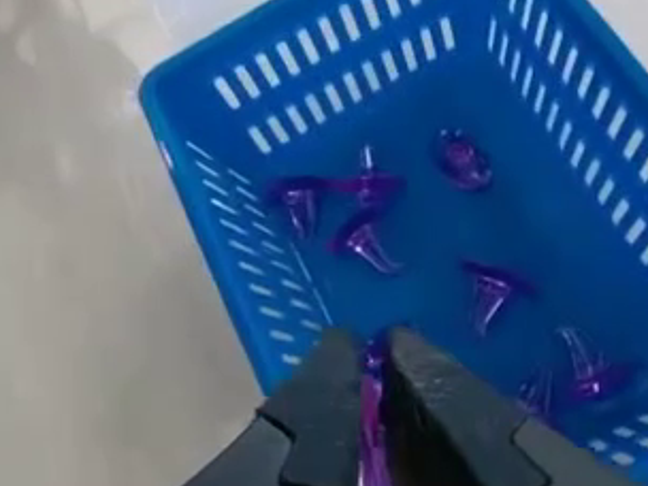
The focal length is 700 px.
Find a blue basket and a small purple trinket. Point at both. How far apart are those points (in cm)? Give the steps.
Blue basket: at (438, 35), depth ≈ 22.4 cm
Small purple trinket: at (461, 158), depth ≈ 22.5 cm
Difference across the image ≈ 4.1 cm
Depth difference = 22.5 − 22.4 = 0.1 cm
Straight-line distance = √(difference across the image² + depth difference²) = √(4.1² + 0.1²) = 4.1 cm
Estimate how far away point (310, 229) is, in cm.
23.0
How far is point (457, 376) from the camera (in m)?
0.086
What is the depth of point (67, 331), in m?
0.247
